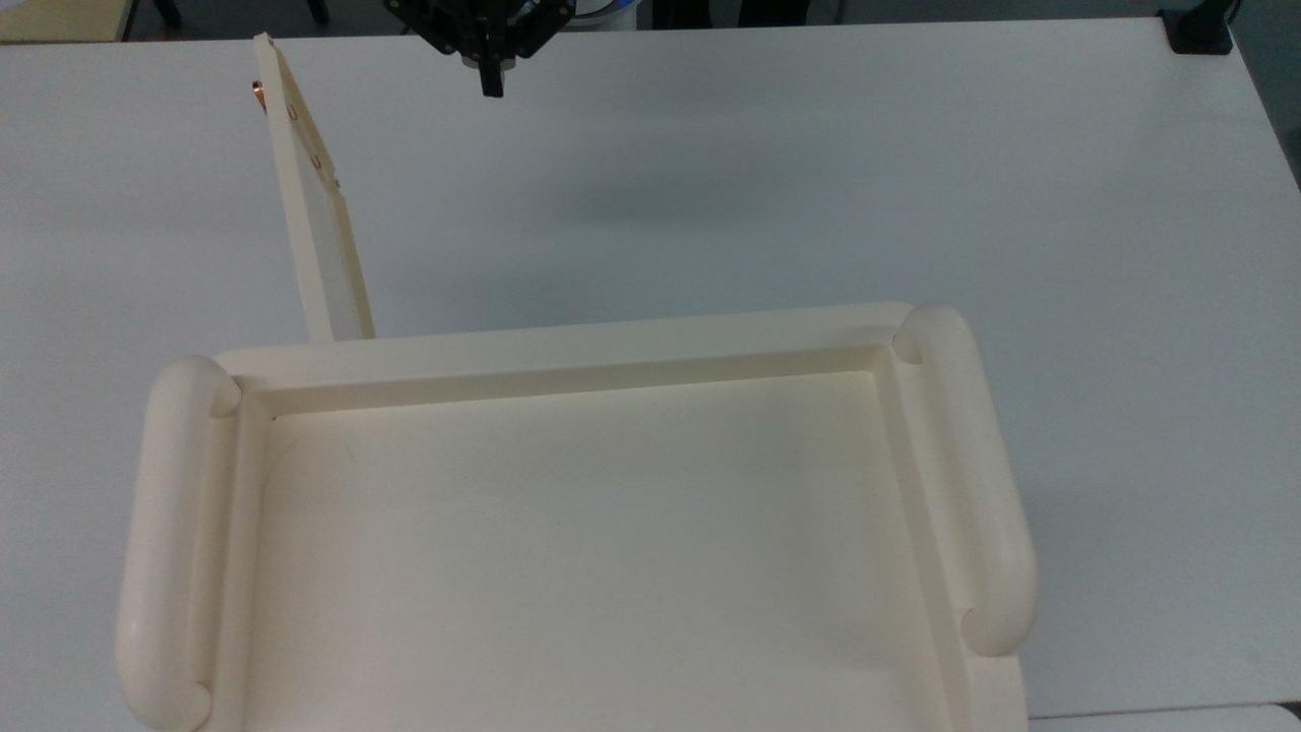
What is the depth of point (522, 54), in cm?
63.6
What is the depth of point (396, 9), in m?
0.602
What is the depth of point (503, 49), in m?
0.634
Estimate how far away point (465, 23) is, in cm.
60.6
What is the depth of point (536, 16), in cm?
62.0
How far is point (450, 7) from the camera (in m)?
0.591
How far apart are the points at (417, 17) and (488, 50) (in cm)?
6.1
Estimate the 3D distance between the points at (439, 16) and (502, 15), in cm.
6.1
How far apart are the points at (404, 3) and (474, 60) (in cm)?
6.3
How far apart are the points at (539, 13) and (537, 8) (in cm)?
1.0
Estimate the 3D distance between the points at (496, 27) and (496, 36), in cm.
0.7
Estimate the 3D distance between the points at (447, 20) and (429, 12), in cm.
2.1
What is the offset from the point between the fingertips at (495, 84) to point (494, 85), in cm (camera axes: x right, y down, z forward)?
-0.1, 0.1, 0.0
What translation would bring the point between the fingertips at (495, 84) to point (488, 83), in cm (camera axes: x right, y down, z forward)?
-0.2, 0.4, -1.6
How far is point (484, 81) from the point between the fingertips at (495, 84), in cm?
2.0
